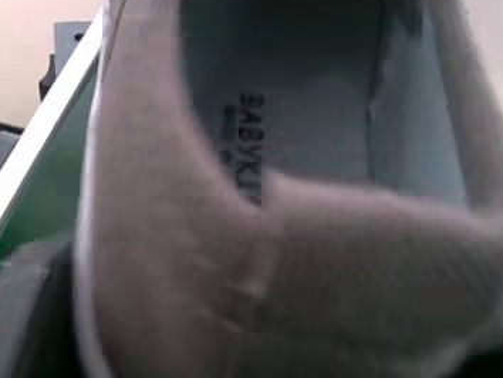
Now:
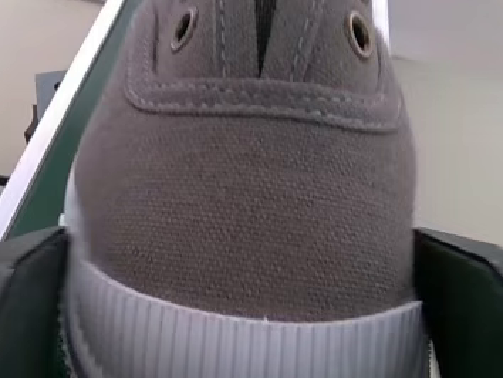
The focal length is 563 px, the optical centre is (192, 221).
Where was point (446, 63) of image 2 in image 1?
hidden
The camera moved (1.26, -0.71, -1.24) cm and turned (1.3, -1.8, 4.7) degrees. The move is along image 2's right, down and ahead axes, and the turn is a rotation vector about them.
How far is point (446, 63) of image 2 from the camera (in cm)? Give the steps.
Same point in image 1: hidden, so can't triangulate
Depth by eye: about 28.5 cm
